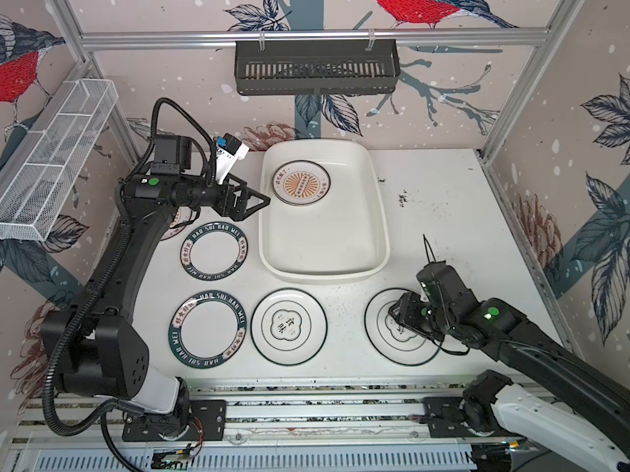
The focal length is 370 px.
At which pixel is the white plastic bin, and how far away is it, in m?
(322, 207), 1.087 m
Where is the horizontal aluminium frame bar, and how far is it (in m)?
(93, 40), 0.935 m
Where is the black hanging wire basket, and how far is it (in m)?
(263, 68), 0.956 m
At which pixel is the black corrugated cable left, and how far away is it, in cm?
(110, 260), 47.6 cm
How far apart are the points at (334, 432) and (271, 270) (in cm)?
35.0
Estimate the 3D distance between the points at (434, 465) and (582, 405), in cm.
35.9
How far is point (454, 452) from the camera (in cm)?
71.6
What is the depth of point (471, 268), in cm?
97.0
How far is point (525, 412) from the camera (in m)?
0.589
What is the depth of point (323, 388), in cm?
81.3
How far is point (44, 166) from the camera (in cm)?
78.1
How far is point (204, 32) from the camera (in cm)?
96.4
